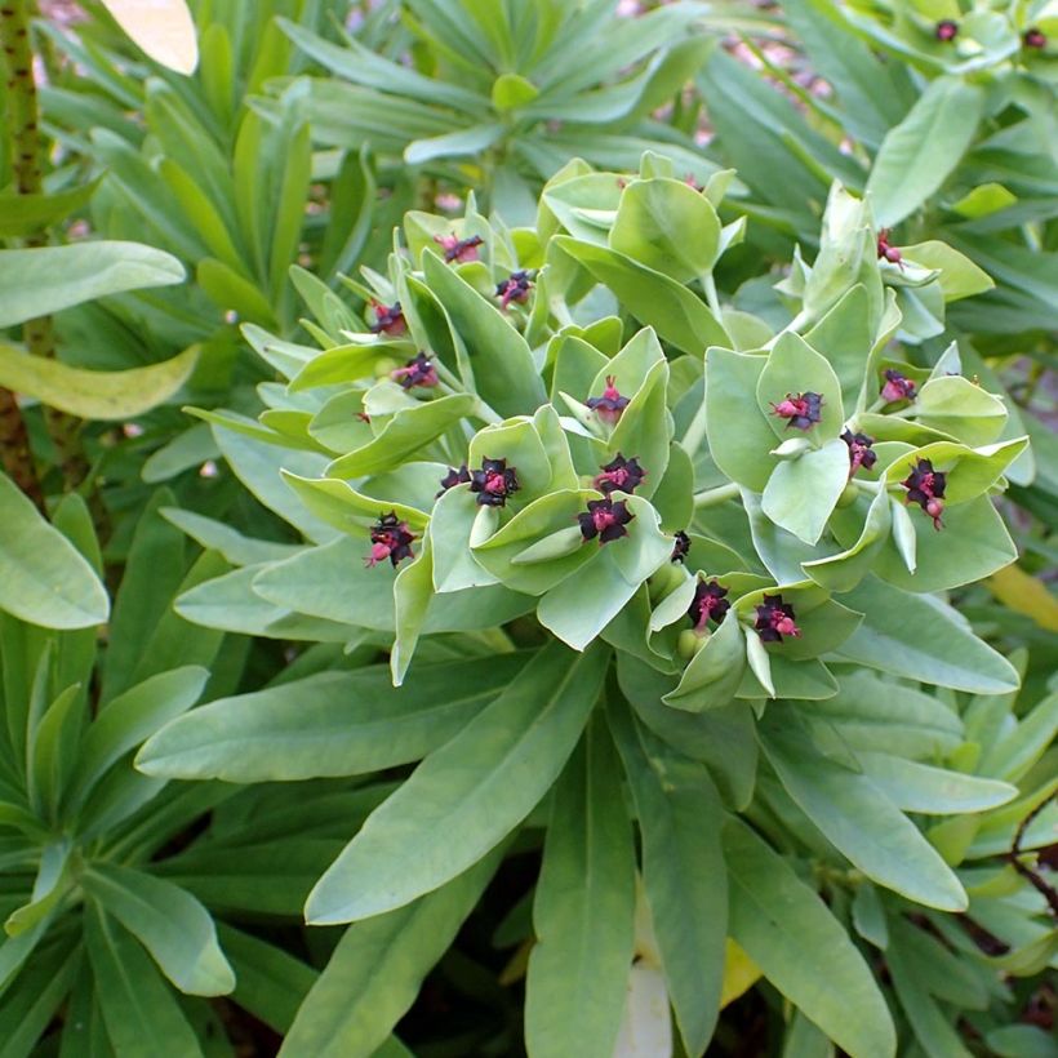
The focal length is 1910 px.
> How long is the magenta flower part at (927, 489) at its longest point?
Best guess, 0.011 m.
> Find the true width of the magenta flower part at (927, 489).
Approximately 0.006 m.
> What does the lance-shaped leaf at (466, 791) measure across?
Close to 0.019 m.
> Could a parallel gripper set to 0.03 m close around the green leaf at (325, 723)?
Yes
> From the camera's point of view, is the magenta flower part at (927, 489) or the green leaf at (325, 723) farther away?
The green leaf is more distant.
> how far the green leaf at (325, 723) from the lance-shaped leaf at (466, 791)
Straight line: 0.032 m.
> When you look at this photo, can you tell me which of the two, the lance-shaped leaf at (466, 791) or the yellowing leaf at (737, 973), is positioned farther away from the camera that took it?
The yellowing leaf is the farther one.
